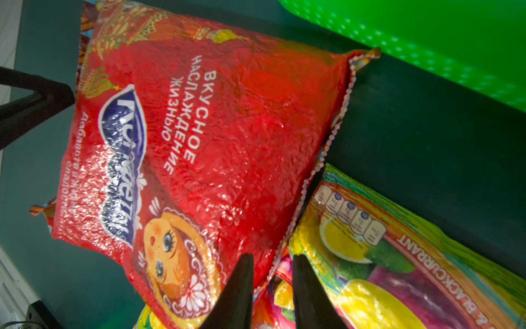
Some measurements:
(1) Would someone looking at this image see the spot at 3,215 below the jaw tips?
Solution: no
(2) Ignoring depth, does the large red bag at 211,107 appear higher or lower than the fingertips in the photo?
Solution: higher
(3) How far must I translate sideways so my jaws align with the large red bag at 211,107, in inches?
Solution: left by 1.2 in
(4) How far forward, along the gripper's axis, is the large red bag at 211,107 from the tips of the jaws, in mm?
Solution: approximately 44 mm
